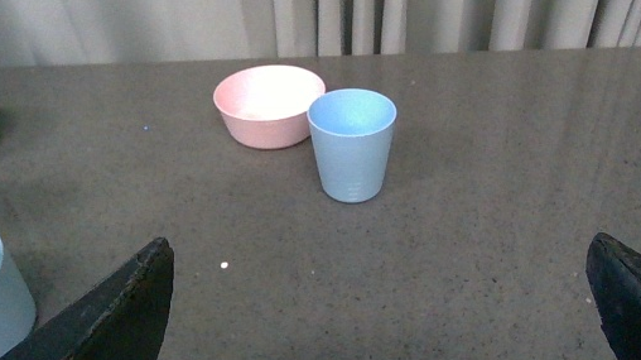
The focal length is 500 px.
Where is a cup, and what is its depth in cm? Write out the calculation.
Location: (352, 121)
Endpoints: (352, 89), (352, 202)
Apparent size = 202 - 89 = 113 px
Real size ≈ 10.3 cm
Distance = focal length × real size / apparent size = 500 × 10.3 / 113 = 45.6 cm
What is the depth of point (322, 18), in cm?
68.3
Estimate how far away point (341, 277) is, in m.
0.384
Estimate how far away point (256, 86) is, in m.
0.589
